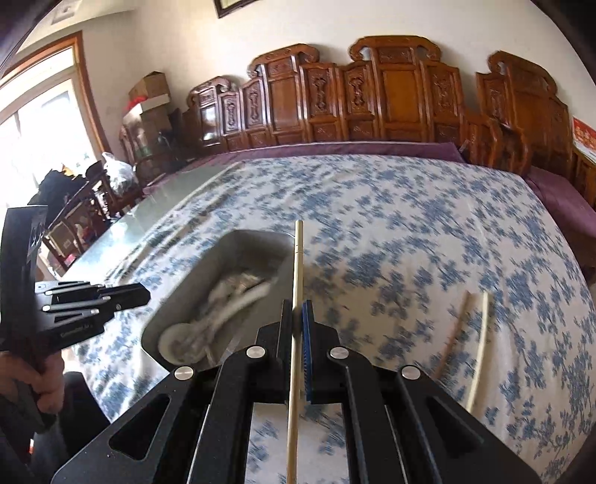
Estimate the real-world distance between the point at (149, 181) and the point at (471, 282). Give it in cm. Reply in plain English.
Taking depth into account, the point at (149, 181) and the point at (471, 282) are 196.9 cm apart.
Who is nearer to the camera, the point at (145, 205) or the point at (471, 282)? Reply in plain English.
From the camera's viewpoint, the closer of the point at (145, 205) and the point at (471, 282) is the point at (471, 282).
Depth estimate for the point at (407, 132), please. Give it in cm. Reply in plain English.
The point at (407, 132) has a depth from the camera of 100.3 cm.
Identify the one closer to the camera: the point at (165, 116) or the point at (139, 317). Reply in plain English.
The point at (165, 116) and the point at (139, 317) differ in depth, and the closer of them is the point at (139, 317).
Identify whichever of the point at (181, 217) and the point at (149, 181) lies farther from the camera. Reply in plain English.
Of the point at (181, 217) and the point at (149, 181), the camera is farther from the point at (149, 181).
